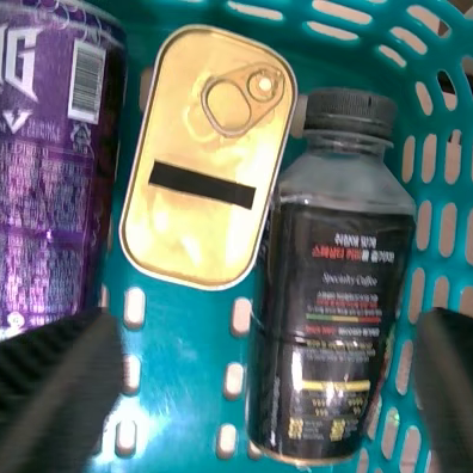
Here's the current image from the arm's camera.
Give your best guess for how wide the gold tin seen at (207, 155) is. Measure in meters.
0.053 m
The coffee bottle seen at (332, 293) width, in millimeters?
61 mm
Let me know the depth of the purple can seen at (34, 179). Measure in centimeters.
16.3 cm
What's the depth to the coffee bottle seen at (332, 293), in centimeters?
18.5 cm
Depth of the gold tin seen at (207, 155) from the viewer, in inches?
7.1 in
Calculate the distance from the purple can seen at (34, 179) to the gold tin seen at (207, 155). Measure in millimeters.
61 mm
